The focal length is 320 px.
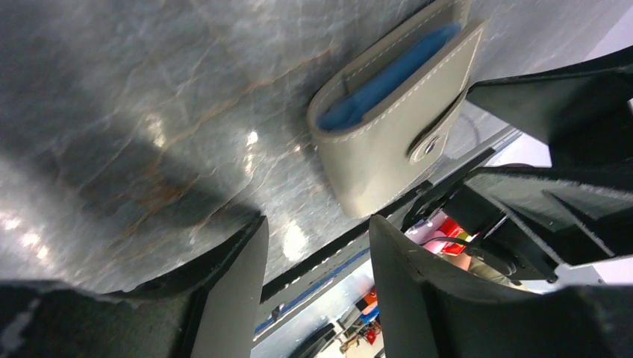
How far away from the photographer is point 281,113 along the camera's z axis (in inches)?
4.19

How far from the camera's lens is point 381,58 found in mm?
113

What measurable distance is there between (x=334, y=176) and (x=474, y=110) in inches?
7.42

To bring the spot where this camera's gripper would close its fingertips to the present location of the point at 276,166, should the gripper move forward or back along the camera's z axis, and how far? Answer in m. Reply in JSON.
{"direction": "back", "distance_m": 0.022}

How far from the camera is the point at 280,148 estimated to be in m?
0.120

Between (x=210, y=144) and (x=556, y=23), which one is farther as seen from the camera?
(x=556, y=23)

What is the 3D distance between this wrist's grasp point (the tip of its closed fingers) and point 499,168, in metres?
0.098

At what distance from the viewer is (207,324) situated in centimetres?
6.7

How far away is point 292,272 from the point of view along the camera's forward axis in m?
0.264

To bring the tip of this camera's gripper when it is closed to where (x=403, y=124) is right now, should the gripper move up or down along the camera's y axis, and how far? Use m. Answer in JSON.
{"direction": "up", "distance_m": 0.039}

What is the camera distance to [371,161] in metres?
0.126

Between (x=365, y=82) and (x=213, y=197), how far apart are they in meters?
0.067

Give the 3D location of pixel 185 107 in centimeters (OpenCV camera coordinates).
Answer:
(-3.4, -1.8, 8.0)

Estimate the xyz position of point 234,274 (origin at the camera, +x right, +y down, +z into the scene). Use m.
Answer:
(-0.024, 0.025, 0.087)

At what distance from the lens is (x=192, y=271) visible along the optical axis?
0.273ft

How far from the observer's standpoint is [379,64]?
0.373 feet

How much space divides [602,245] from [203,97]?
20.1 centimetres

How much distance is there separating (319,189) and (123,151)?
0.106 m

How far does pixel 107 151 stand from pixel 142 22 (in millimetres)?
31

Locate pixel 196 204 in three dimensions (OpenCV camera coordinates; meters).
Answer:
(-0.043, 0.008, 0.110)

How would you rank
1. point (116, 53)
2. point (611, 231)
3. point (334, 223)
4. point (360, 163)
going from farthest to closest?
1. point (334, 223)
2. point (611, 231)
3. point (360, 163)
4. point (116, 53)

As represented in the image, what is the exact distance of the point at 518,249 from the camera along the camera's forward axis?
36.4cm

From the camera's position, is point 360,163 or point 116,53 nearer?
point 116,53

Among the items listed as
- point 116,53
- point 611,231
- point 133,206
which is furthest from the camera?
point 611,231

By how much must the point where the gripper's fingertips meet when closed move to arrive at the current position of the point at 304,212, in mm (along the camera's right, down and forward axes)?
(-8, 0, 29)

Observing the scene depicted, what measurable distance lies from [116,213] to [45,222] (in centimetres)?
1.5
